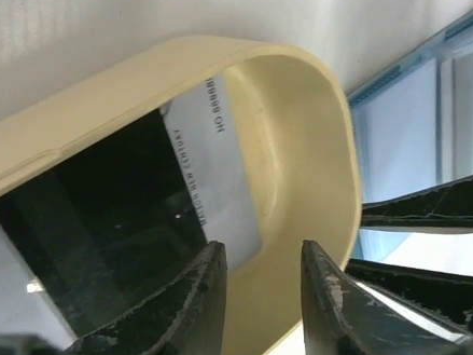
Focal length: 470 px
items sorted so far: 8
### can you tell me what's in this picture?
a close-up of a cream tray on a light surface with a flat black and white item with printed text inside it, dark gripper parts at the edges, and something blue and white off to the right.

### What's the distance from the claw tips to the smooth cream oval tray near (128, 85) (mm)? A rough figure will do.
Looks like 65 mm.

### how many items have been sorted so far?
8 items have been sorted so far.

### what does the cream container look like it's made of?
smooth plastic, by the look of it

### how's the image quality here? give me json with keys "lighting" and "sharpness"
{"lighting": "bright enough to see clearly", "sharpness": "somewhat soft"}

